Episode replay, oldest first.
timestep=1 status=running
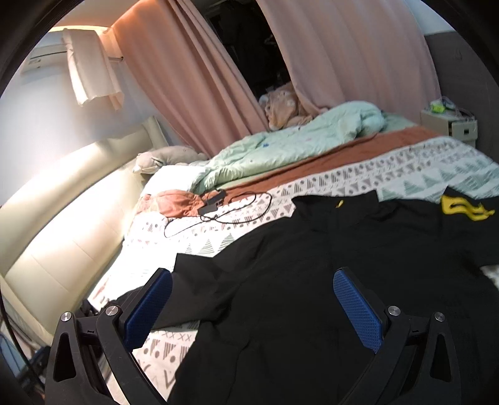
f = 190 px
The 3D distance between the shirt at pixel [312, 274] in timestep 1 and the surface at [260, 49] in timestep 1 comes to 68.3 inches.
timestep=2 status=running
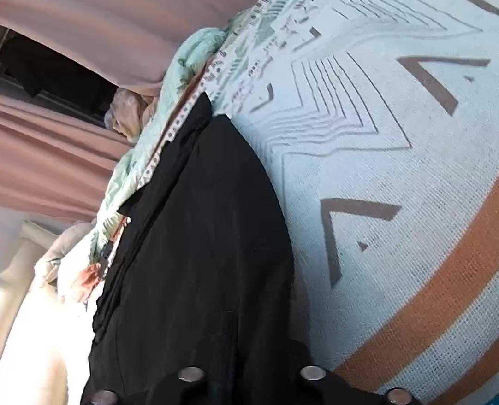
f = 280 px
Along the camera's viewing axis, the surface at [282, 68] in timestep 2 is 10.0 inches out.
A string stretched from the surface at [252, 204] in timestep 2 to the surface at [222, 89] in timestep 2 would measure 16.6 inches.
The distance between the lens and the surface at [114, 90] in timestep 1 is 35.0 inches.
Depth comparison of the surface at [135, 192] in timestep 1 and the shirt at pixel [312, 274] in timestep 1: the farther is the surface at [135, 192] in timestep 1.
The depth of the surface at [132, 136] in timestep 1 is 45.1 inches.
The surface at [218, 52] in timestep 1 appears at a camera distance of 37.7 inches.
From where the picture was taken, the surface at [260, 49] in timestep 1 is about 46.6 inches away.
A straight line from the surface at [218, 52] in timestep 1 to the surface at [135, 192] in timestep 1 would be 43.5 inches long.
